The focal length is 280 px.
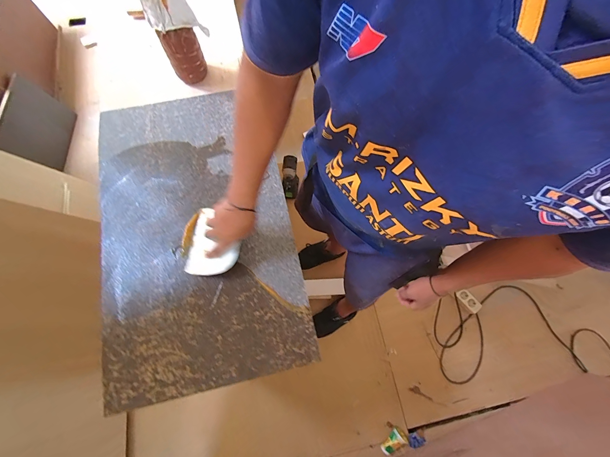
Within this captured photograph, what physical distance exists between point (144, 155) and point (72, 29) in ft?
5.652

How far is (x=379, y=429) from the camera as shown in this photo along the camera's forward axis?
1088mm

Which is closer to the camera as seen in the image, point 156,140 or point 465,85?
point 465,85

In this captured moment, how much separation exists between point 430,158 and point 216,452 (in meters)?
1.326

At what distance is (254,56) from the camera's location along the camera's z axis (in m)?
0.314

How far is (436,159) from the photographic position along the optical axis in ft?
0.766

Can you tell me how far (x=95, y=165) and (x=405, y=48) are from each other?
161.5 centimetres

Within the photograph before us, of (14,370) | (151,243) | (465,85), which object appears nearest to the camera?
(465,85)

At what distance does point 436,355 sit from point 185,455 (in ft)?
3.503

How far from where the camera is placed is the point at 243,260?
1.978 ft

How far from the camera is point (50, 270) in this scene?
99.9 centimetres

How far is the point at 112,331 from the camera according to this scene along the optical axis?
54.5 cm

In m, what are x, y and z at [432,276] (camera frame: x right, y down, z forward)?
(0.252, 0.095, 0.548)

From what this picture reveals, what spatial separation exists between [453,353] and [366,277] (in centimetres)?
81.3

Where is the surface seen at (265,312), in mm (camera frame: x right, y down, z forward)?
(-81, 172, 568)

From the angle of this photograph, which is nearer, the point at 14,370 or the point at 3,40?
the point at 14,370

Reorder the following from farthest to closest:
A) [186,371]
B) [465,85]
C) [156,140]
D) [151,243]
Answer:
[156,140], [151,243], [186,371], [465,85]

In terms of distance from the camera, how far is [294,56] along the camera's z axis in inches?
12.27

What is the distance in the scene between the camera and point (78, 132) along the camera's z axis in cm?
146.2

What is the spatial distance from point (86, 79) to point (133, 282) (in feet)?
5.439

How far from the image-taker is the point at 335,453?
1.055 m

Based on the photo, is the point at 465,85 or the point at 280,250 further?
the point at 280,250

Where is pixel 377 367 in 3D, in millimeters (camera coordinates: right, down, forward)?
(314, 600, 1198)
